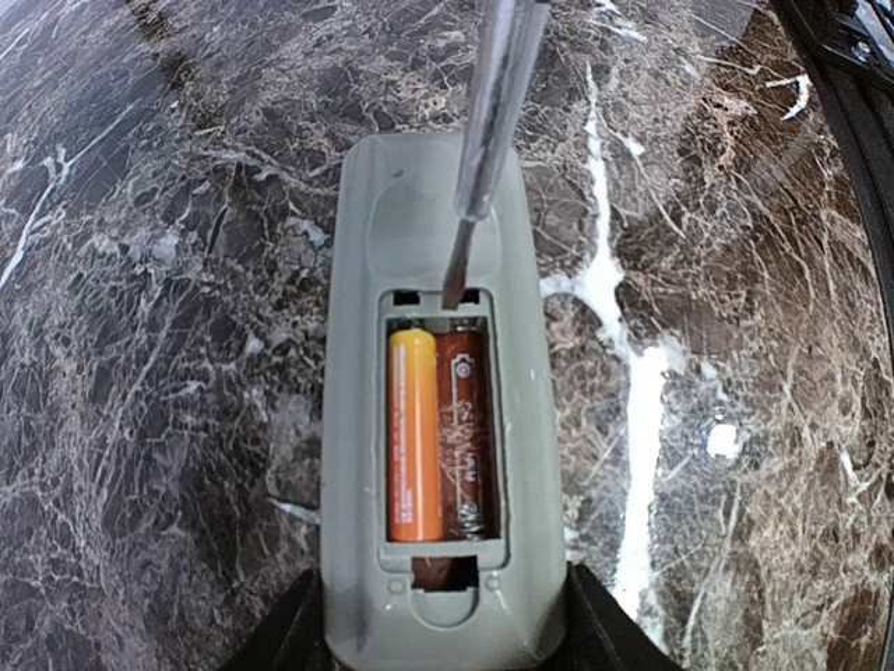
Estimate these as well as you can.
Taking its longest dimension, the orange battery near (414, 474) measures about 42 millimetres.
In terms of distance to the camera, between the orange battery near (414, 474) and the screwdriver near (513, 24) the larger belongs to the orange battery.
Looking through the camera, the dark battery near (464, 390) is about 98 millimetres away.
